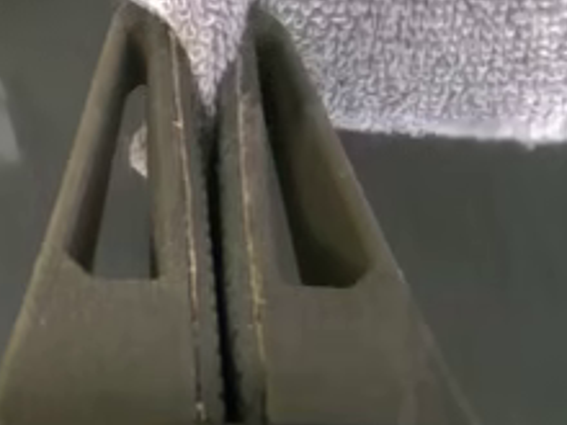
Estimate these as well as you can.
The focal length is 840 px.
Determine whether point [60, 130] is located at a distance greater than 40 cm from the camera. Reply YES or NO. NO
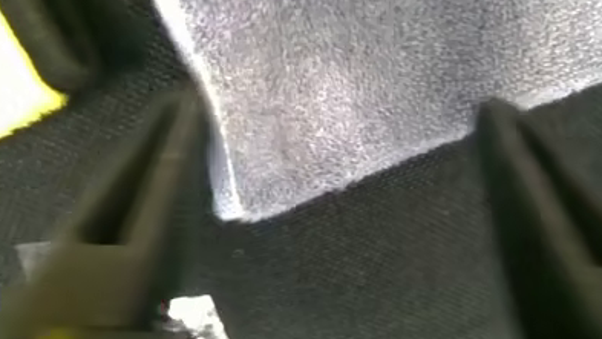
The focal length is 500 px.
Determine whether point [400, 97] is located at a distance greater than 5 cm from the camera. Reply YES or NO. YES
